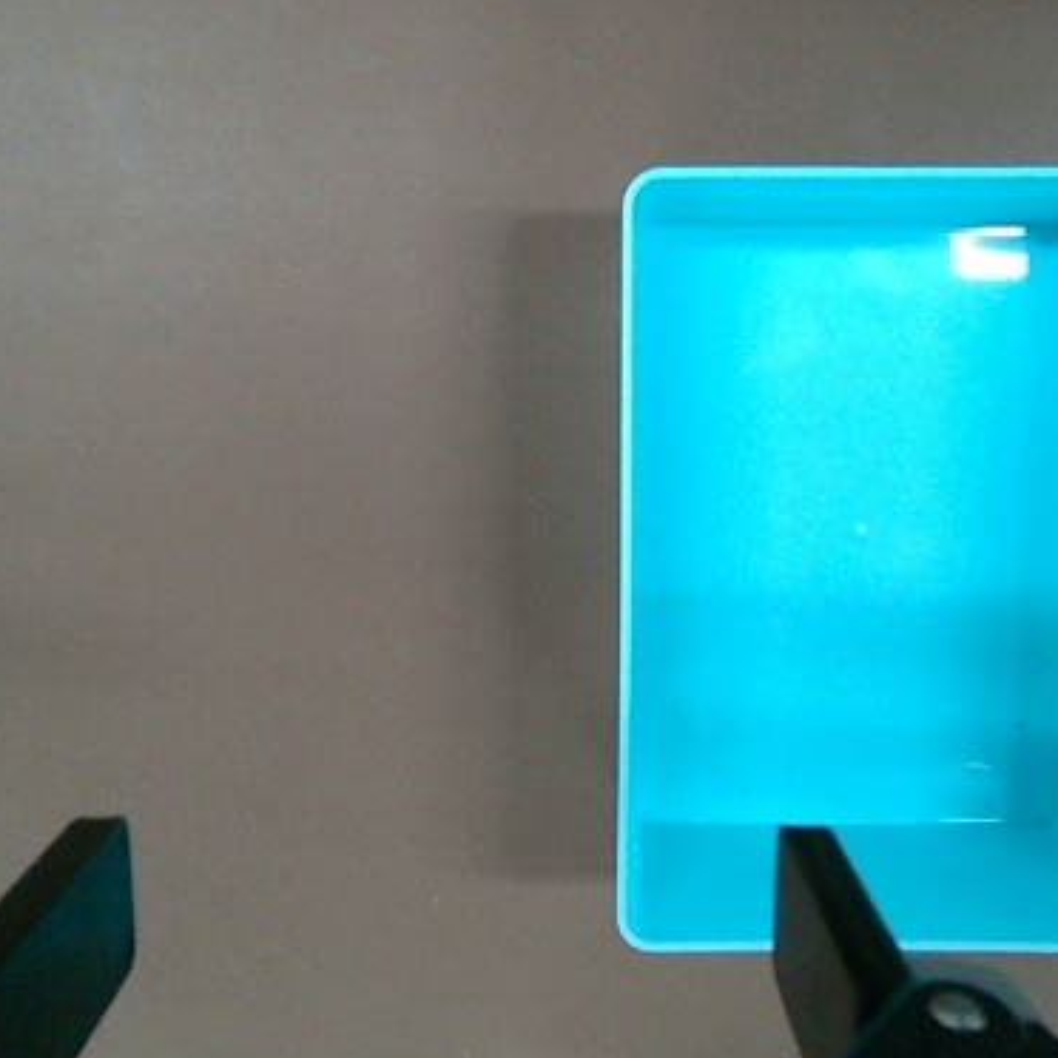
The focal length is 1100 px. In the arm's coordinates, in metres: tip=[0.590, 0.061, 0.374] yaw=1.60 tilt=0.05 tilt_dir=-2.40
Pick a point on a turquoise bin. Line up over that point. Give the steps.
Turquoise bin: pixel (931, 396)
Going straight down, the gripper lands at: (531, 511)
Gap right in the image ~ 0.194 m
Gap up in the image ~ 0.054 m
Image right, in the arm's axes = (cos(yaw), sin(yaw)) = (cos(1.60), sin(1.60)) = (-0.029, 1.000)
Image up, in the arm's axes = (-sin(yaw), cos(yaw)) = (-1.000, -0.029)
Move = gap right * image right + gap up * image up = 0.194 * (-0.029, 1.000) + 0.054 * (-1.000, -0.029) = (-0.060, 0.192) m
New position = tip + move = (0.590, 0.061) + (-0.060, 0.192) = (0.530, 0.253) m
Distance to move = sqrt((-0.060)**2 + 0.192**2) = 0.201 m
Lined up already (within 0.02 m)? 0.201 >= 0.02, so no
